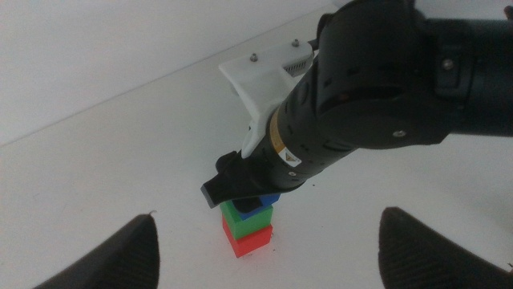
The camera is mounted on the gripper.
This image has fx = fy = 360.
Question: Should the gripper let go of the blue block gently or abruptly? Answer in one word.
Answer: Gently

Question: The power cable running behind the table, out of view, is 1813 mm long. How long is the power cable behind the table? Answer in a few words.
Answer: 1813 mm long

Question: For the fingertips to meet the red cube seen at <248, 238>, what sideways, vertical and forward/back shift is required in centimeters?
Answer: left 1.4, then down 20.5, then forward 27.7

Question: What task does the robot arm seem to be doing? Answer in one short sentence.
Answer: It seems to be stacking coloured blocks.

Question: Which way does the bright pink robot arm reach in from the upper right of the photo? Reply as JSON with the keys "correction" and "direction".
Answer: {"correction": "The robot arm is black, not bright pink.", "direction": "down and to the left"}

